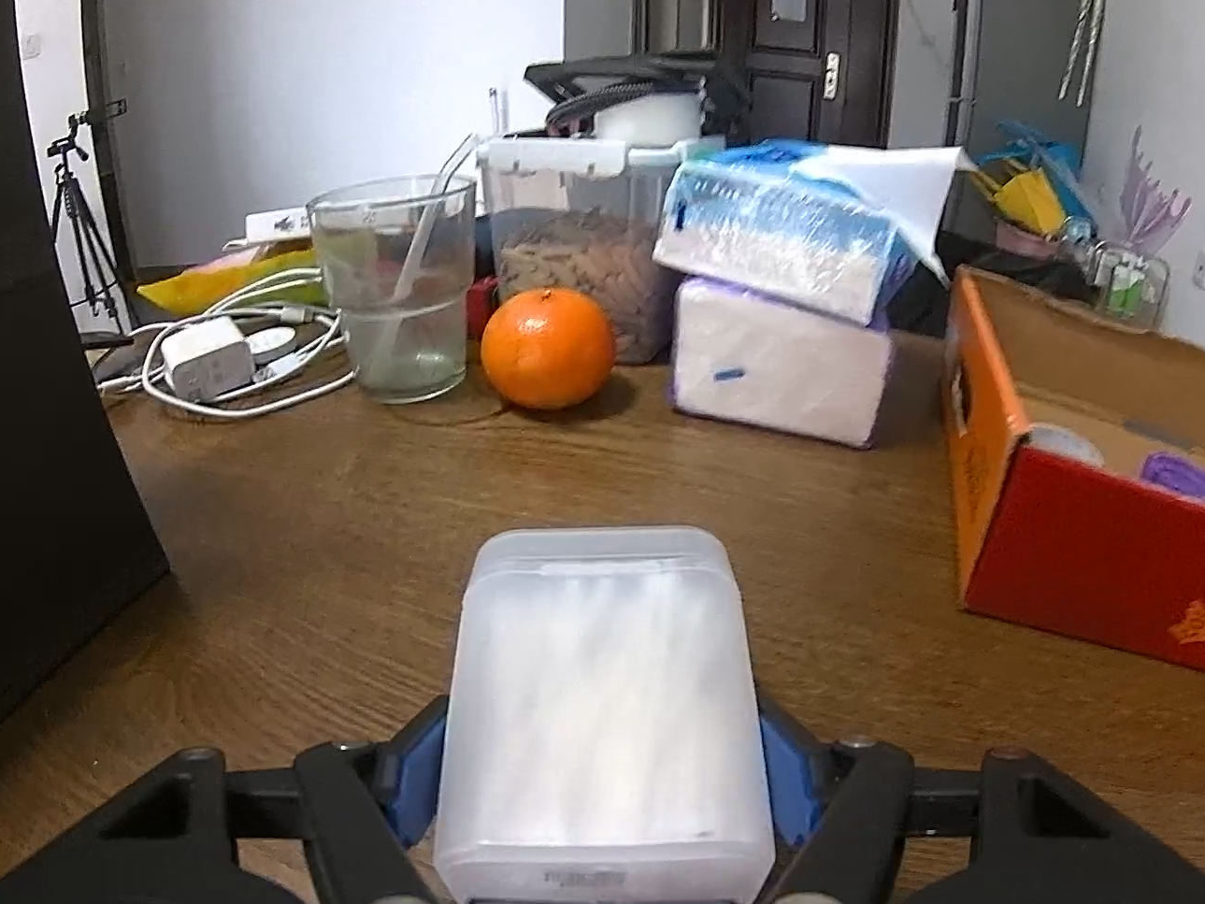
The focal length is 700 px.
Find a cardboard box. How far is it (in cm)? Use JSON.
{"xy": [1069, 547], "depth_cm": 19.4}
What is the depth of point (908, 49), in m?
3.185
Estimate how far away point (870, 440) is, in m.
0.313
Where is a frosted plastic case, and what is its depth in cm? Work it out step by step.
Pixel: (602, 733)
Opposite edges: (448, 714), (756, 716)
Size in the image = sqrt((756 - 448)**2 + (716 - 714)**2) = 308 px
Physical size ~ 5.4 cm
Depth = focal length * physical size / size in the image = 700 * 5.4 / 308 = 12.3 cm
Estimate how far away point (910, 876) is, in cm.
15.2
